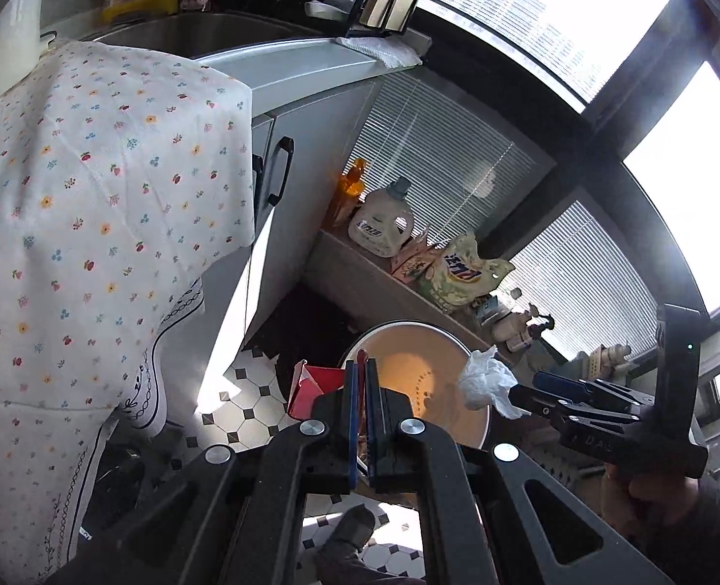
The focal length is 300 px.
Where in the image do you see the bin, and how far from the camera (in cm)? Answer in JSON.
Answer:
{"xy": [407, 332], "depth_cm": 44.6}

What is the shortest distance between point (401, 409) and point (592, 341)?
110.1 cm

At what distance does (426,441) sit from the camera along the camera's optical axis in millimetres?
70

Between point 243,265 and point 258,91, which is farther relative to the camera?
point 243,265

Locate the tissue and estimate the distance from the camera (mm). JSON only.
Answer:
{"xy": [488, 383], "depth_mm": 242}

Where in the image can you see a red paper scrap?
[311, 388]

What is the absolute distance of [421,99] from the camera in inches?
23.77

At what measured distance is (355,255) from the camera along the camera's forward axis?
889 mm

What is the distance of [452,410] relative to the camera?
466 mm

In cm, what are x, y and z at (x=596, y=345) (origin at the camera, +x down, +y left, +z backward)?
(19.0, -84.9, -82.6)

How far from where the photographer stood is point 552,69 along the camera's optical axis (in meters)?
0.426

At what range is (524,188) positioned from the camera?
64.3 cm

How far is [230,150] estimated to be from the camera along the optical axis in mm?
217

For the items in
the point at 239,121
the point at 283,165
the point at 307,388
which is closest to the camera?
the point at 307,388

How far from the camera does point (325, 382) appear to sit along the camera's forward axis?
0.128 metres

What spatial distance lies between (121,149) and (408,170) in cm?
73.5

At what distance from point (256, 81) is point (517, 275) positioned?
0.844m

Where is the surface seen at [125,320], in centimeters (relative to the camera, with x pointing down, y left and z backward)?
(2.2, 18.6, -18.6)

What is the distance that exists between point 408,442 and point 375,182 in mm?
836

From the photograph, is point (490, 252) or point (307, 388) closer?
point (307, 388)
